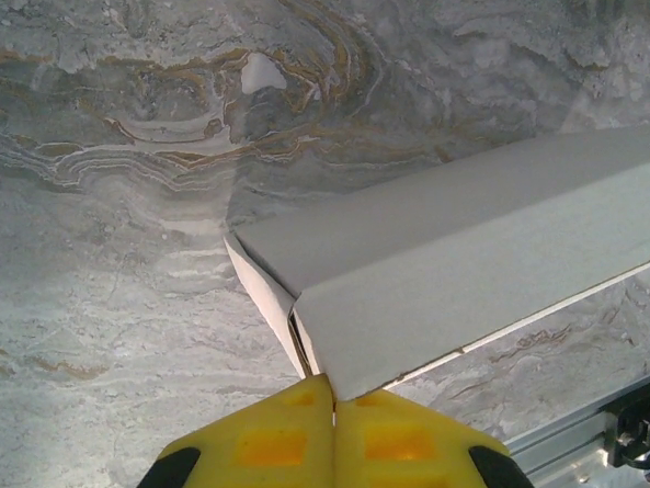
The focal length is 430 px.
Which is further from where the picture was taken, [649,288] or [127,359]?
[649,288]

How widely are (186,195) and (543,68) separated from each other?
22.0 cm

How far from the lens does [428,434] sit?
0.223ft

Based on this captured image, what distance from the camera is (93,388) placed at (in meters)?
0.214

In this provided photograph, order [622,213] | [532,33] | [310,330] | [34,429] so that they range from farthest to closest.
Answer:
1. [532,33]
2. [34,429]
3. [622,213]
4. [310,330]

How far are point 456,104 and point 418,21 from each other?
5.0cm

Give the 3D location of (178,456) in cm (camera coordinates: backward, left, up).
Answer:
(-6.1, 2.1, -3.1)

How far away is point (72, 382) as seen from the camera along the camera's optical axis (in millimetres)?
209

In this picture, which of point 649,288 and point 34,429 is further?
point 649,288

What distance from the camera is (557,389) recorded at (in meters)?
0.345

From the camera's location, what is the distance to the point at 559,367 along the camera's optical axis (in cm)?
33.8

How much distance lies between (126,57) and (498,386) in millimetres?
314

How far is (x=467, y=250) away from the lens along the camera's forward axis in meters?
0.105

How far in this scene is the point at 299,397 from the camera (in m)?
0.081

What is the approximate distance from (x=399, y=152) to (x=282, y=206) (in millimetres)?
72

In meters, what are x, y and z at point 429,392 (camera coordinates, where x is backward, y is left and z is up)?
(-0.295, -0.071, -0.101)

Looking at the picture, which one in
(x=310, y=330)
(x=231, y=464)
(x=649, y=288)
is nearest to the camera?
(x=231, y=464)

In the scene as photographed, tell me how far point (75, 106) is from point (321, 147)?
0.112 m

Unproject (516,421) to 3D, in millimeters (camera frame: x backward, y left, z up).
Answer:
(-338, -151, -140)

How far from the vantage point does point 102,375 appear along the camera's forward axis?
214 millimetres

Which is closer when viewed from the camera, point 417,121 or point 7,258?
point 7,258

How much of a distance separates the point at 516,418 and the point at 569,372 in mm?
58

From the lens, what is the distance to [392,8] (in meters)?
0.215
